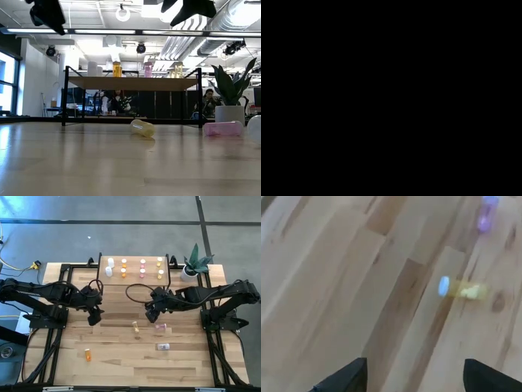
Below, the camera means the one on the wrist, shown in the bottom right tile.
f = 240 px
Prompt: What is the separation between the fingertips and the yellow bottle @ (463, 290)?
Response: 282 millimetres

